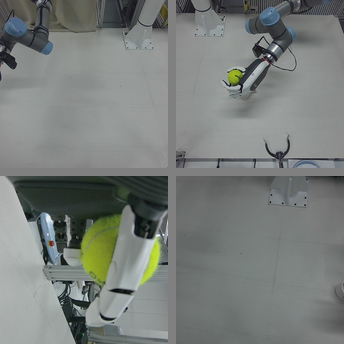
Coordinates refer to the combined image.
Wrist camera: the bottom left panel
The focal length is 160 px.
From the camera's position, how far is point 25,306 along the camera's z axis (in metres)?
0.540

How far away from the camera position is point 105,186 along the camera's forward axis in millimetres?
80

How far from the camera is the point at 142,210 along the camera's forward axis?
0.244 ft

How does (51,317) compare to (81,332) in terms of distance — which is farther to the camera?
(81,332)

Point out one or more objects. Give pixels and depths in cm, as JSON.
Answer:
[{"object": "ball", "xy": [99, 252], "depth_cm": 11.0}]

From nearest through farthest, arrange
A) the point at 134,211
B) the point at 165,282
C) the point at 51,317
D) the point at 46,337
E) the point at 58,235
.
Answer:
the point at 134,211, the point at 58,235, the point at 165,282, the point at 46,337, the point at 51,317

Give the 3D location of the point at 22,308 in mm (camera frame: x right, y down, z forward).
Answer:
(-201, 159, 527)

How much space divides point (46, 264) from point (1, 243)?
415 millimetres

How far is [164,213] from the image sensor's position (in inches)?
2.95

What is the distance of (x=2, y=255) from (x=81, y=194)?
0.418m

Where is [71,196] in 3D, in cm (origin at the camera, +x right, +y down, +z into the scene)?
(-0.7, -3.4, 8.8)

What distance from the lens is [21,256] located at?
52.2 centimetres

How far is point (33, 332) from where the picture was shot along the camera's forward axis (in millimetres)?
590

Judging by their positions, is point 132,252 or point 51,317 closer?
point 132,252

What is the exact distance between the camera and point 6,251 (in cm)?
45.3

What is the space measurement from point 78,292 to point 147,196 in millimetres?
1420

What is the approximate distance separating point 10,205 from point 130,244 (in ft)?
1.583

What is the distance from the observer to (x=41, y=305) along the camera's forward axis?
2.126 ft
